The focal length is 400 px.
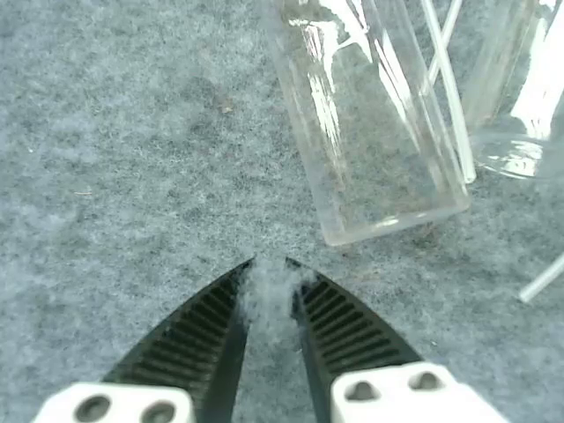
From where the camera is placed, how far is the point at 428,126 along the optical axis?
0.14m

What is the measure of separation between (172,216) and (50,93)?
2.58 inches

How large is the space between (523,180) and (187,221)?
0.12 metres

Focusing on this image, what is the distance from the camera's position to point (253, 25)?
14.7 centimetres

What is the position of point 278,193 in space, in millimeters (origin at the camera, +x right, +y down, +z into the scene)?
(-1, -6, 141)

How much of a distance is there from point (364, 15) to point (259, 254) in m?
0.09

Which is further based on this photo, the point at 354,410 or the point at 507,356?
the point at 507,356

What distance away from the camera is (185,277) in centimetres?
14.0

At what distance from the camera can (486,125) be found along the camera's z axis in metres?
0.14

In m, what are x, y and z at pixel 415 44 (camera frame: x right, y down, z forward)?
(0.048, -0.060, 0.143)

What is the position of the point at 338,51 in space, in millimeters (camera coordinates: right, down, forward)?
(21, -58, 144)

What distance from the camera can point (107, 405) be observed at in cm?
7.2

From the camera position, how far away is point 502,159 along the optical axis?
13.8cm

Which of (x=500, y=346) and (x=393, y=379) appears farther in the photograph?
(x=500, y=346)

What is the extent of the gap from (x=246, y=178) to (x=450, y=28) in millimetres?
91

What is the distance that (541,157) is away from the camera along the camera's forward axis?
0.451 ft

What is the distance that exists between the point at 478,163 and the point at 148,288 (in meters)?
0.12

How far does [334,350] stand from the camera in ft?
0.30

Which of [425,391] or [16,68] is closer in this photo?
[425,391]

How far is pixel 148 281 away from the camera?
0.14 m

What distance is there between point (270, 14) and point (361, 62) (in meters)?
0.04
